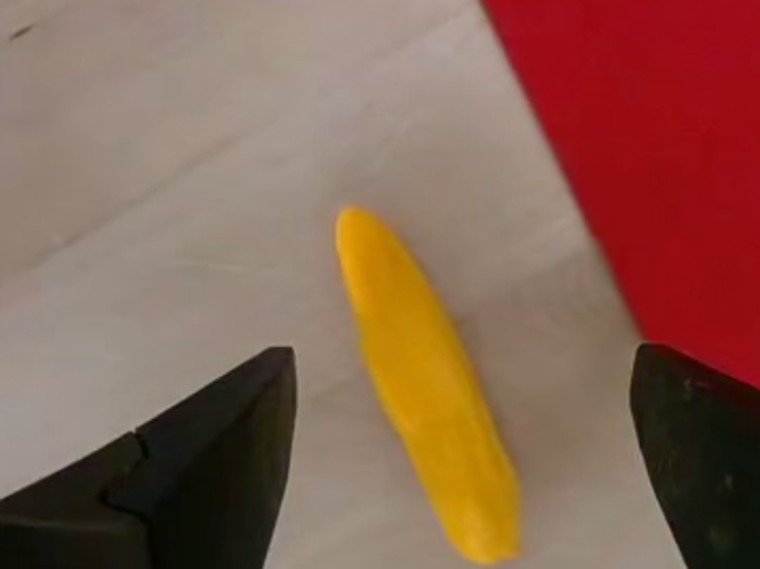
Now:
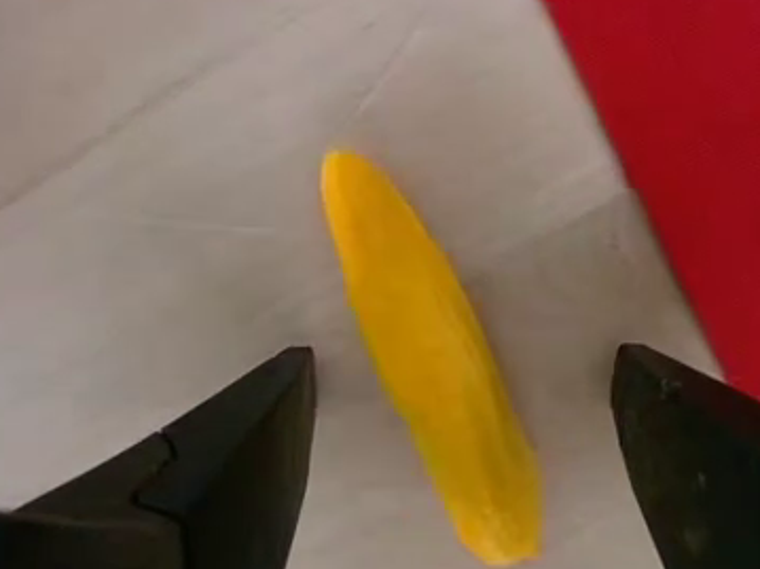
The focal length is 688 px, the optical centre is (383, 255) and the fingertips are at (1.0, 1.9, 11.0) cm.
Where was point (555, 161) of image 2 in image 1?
[532, 219]
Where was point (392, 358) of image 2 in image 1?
[391, 384]
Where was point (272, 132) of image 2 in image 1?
[291, 191]
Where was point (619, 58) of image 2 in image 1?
[584, 135]
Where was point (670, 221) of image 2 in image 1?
[627, 271]
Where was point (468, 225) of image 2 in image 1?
[459, 271]
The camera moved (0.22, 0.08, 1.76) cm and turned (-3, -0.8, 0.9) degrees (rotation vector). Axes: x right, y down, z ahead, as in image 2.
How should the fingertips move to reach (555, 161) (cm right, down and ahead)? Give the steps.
Match in image 1: (532, 219)
Lens distortion: small
With the camera's turn undone = (532, 219) rotated by (3, 0.8, -0.9) degrees = (542, 180)
Disparity in y = 180 - 161 = 19 px
Pixels from centre = 180 - 255 = -75 px
Depth = (focal length * move down - pixels from centre * move ahead) / disparity = (688 * 0.08 - (-75) * 1.76) / 19 = (55.04 - (-132)) / 19 = 187.04 / 19 = 9.8 cm
Right of the camera = (x - centre x) * depth / focal length = (555 - 383) * 9.8 / 688 = 2.5 cm
Down from the camera = (y - centre y) * depth / focal length = (161 - 255) * 9.8 / 688 = -1.3 cm
From the fingertips = (right, down, depth) - fingertips = (2.5, -1.3, 9.8) - (1.0, 1.9, 11.0) = (1.5, -3.2, -1.2) cm
Between the fingers? no
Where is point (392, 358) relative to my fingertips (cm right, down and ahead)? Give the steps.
Match in image 1: (391, 384)
Lens distortion: small
With the camera's turn undone = (391, 384) rotated by (3, 0.8, -0.9) degrees = (402, 347)
Disparity in y = 347 - 358 = -11 px
Pixels from centre = 347 - 255 = 92 px
Depth = (focal length * move down - pixels from centre * move ahead) / disparity = (688 * 0.08 - 92 * 1.76) / (-11) = (55.04 - 161.92) / (-11) = -106.88 / (-11) = 9.7 cm
Right of the camera = (x - centre x) * depth / focal length = (392 - 383) * 9.7 / 688 = 0.1 cm
Down from the camera = (y - centre y) * depth / focal length = (358 - 255) * 9.7 / 688 = 1.5 cm
From the fingertips = (right, down, depth) - fingertips = (0.1, 1.5, 9.7) - (1.0, 1.9, 11.0) = (-0.9, -0.4, -1.3) cm
Between the fingers? yes
